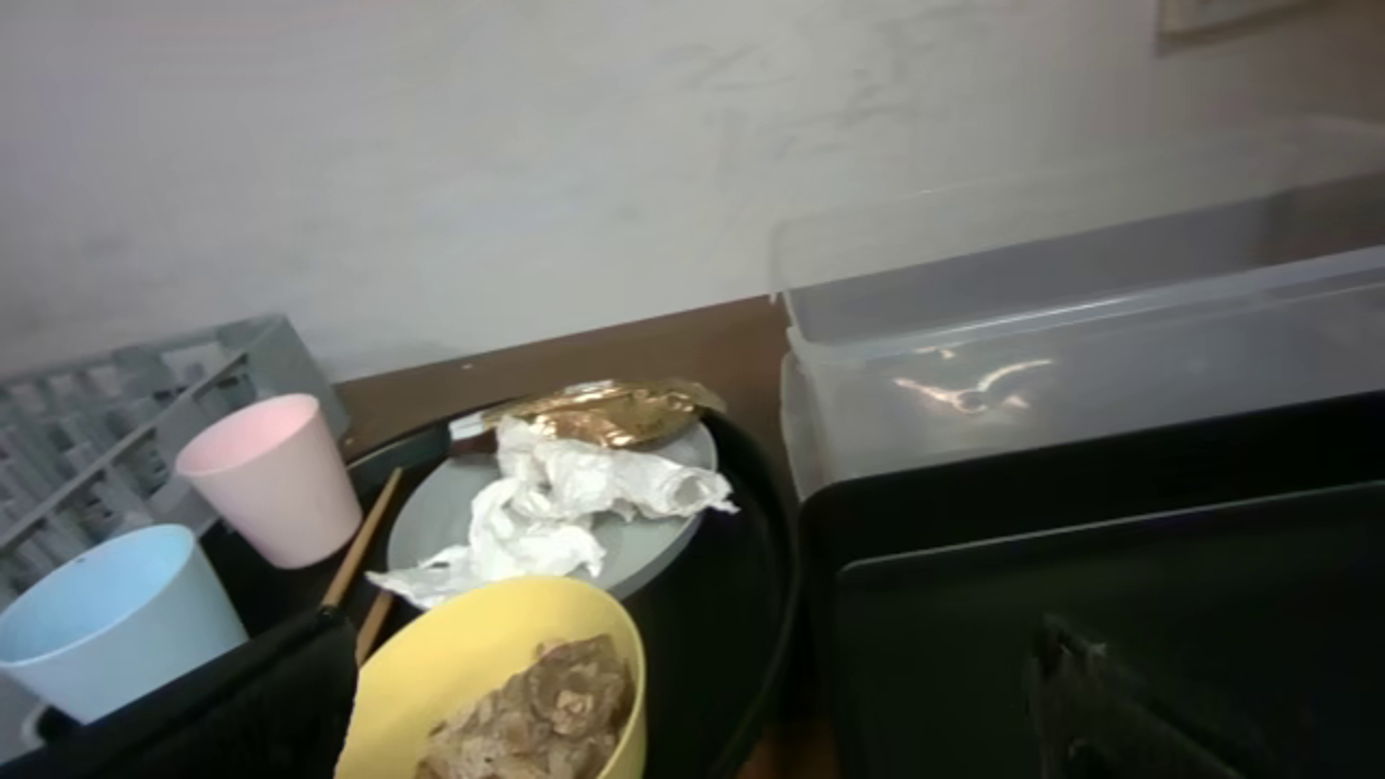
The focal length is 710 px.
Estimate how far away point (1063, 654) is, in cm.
8.5
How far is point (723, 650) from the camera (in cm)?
29.8
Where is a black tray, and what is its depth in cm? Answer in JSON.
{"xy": [1191, 533], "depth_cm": 29.7}
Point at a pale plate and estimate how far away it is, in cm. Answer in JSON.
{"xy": [641, 542], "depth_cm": 36.1}
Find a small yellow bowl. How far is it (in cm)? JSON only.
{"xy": [464, 648], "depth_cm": 29.1}
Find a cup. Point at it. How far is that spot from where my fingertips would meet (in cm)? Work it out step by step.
Where the fingertips would meet: pixel (685, 645), depth ≈ 9.5 cm
Cup: pixel (262, 466), depth ≈ 37.5 cm
Forward = object depth - fingertip depth = 37.5 - 9.5 = 28.0 cm
Right of the fingertips ≈ -22.7 cm
Down from the fingertips ≈ 0.7 cm
Straight-line distance = √(forward² + right² + down²) = √(28.0² + (-22.7)² + 0.7²) = 36.1 cm
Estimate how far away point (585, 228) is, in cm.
59.2
